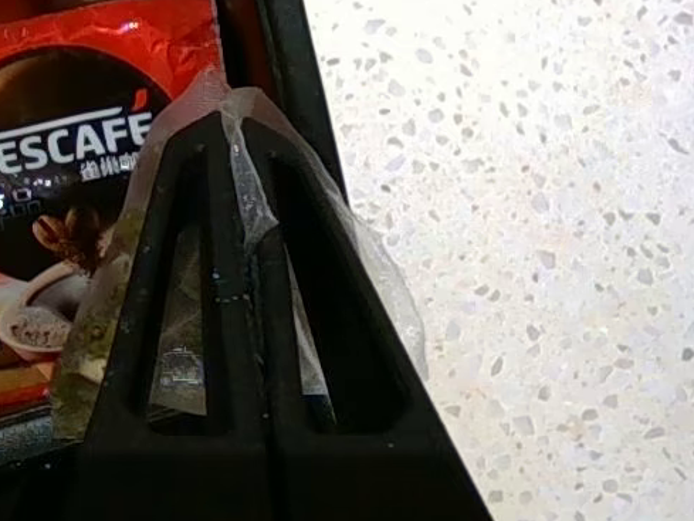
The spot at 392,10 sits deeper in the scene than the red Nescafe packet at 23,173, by 0.073 metres.
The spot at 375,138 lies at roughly 0.224 metres from the camera.
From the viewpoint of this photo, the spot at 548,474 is 0.224 metres away.
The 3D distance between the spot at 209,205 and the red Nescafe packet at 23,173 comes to 0.061 metres.
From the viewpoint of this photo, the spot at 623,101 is 0.238 metres away.
